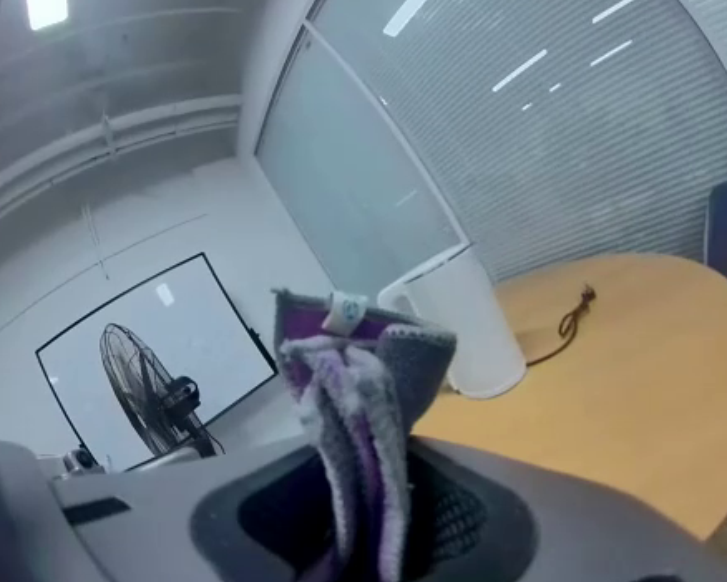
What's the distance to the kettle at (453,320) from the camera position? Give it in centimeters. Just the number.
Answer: 38.5
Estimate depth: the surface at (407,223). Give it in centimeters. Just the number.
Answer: 116.5
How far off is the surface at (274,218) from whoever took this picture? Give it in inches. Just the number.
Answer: 75.8
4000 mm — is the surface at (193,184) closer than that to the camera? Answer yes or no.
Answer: yes
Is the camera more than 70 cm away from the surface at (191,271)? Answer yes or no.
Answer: yes
